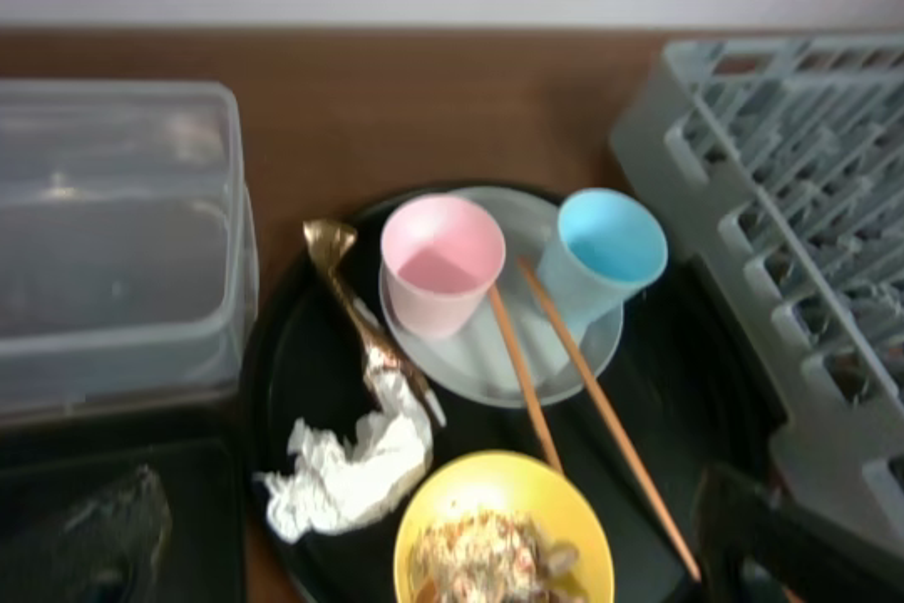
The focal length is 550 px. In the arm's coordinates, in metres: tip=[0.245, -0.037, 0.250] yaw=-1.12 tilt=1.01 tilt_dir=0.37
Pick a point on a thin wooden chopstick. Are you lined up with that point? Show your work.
Thin wooden chopstick: at (539, 424)
Going straight down, the gripper lands at: (375, 592)
Offset right in the picture: about 0.101 m
Offset up in the picture: about 0.099 m
Picture right, in the arm's axes = (cos(yaw), sin(yaw)) = (cos(-1.12), sin(-1.12)) = (0.436, -0.900)
Picture up, in the arm's axes = (-sin(yaw), cos(yaw)) = (0.900, 0.436)
Move = offset right * picture right + offset up * picture up = 0.101 * (0.436, -0.900) + 0.099 * (0.900, 0.436) = (0.133, -0.048) m
Goal = tip + move = (0.245, -0.037) + (0.133, -0.048) = (0.378, -0.085) m
Distance to move = sqrt(0.133^2 + (-0.048)^2) = 0.141 m
Lined up (within 0.02 m)? 0.141 >= 0.02, so no
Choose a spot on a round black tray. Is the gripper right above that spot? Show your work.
Round black tray: at (673, 392)
Going straight down, the gripper lands at: (375, 592)
Offset right in the picture: about 0.216 m
Offset up in the picture: about 0.137 m
Picture right, in the arm's axes = (cos(yaw), sin(yaw)) = (cos(-1.12), sin(-1.12)) = (0.436, -0.900)
Picture up, in the arm's axes = (-sin(yaw), cos(yaw)) = (0.900, 0.436)
Move = offset right * picture right + offset up * picture up = 0.216 * (0.436, -0.900) + 0.137 * (0.900, 0.436) = (0.217, -0.135) m
Goal = tip + move = (0.245, -0.037) + (0.217, -0.135) = (0.462, -0.172) m
Distance to move = sqrt(0.217^2 + (-0.135)^2) = 0.256 m
Lined up (within 0.02 m)? 0.256 >= 0.02, so no
